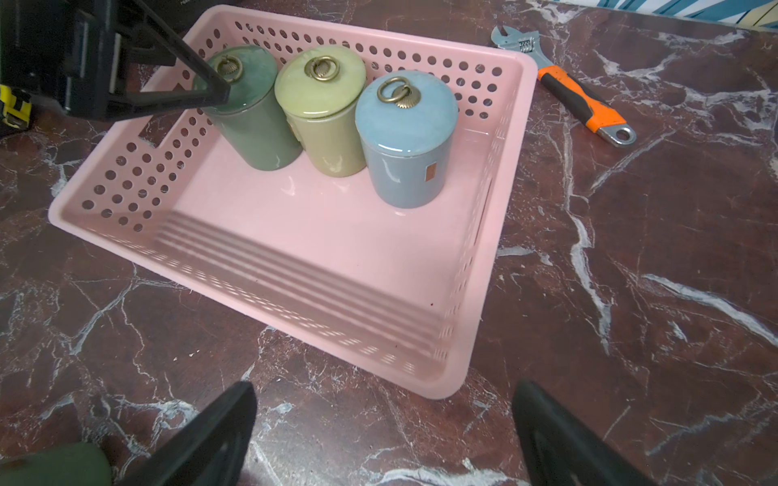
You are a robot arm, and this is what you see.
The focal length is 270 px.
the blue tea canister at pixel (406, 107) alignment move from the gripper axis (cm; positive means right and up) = 1.6, 7.9
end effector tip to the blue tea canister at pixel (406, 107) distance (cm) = 17.8
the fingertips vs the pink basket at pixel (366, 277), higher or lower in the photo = lower
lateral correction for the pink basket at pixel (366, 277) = left
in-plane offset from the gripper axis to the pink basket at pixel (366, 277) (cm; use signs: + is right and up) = -1.7, -5.8
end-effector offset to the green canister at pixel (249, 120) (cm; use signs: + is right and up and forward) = -12.2, 6.7, 20.2
